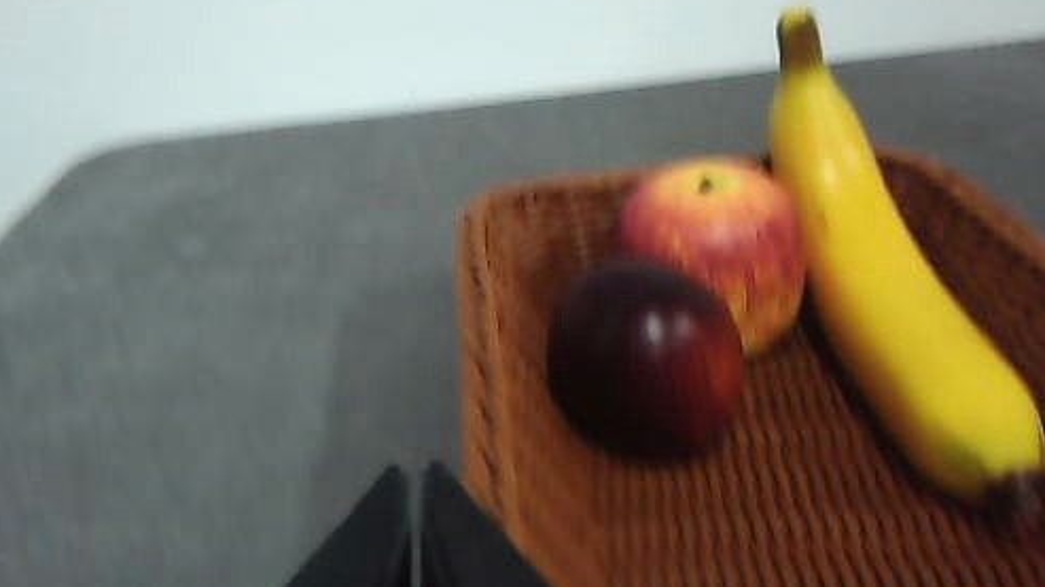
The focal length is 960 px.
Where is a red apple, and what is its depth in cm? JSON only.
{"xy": [719, 219], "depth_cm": 34.2}
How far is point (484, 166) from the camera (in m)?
0.617
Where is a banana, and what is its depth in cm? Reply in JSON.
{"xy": [959, 410], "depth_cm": 27.8}
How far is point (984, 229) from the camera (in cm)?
34.4
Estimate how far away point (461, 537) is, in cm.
10.0
